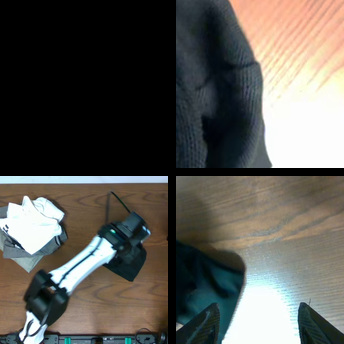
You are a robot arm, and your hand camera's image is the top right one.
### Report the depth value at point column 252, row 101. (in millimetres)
234 millimetres

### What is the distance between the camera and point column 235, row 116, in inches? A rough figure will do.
9 inches

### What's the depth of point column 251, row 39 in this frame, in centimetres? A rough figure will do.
24 centimetres

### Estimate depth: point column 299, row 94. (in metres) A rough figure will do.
0.25 metres

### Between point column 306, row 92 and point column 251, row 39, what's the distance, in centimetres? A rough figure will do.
6 centimetres

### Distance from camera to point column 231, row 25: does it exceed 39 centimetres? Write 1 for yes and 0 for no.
0

